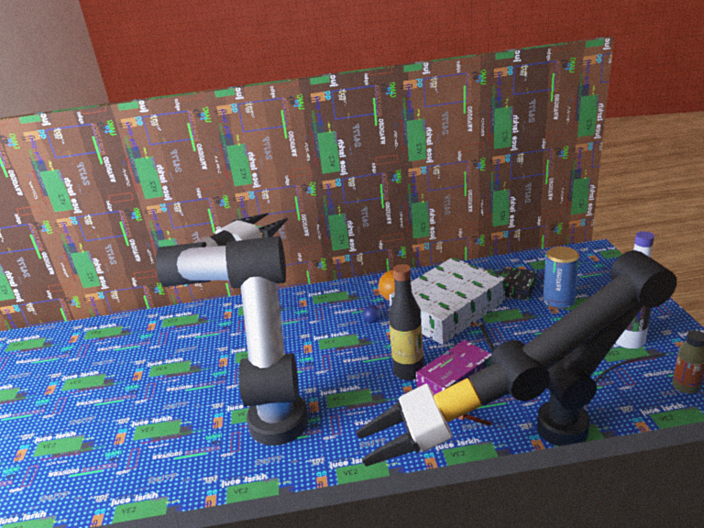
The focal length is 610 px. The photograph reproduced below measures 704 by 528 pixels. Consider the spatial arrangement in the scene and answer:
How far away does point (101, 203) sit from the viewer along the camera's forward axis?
143.1 cm

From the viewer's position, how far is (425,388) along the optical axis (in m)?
0.928

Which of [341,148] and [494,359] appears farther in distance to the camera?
[341,148]

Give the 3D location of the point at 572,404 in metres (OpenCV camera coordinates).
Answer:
(0.341, 0.217, 0.938)

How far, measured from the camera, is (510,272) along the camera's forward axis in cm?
140.2

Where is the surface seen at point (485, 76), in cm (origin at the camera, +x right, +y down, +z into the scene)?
(30.8, -43.2, 140.2)

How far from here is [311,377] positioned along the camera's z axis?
119.6 centimetres

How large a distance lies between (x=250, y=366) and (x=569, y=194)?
3.260 ft

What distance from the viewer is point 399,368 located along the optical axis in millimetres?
1152

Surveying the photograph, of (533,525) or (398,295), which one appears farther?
(398,295)

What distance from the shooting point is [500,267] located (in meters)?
1.483

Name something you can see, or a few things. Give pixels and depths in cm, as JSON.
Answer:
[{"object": "can", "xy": [560, 277], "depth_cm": 126.7}, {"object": "ball", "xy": [371, 313], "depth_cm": 130.9}, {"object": "bottle", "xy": [691, 363], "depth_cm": 102.7}]

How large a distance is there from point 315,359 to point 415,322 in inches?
10.01

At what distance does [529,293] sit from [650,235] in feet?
1.037

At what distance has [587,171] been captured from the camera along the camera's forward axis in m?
1.555

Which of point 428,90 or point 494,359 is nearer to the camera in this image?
point 494,359

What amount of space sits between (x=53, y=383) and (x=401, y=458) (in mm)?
756

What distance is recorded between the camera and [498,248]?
163.2 cm
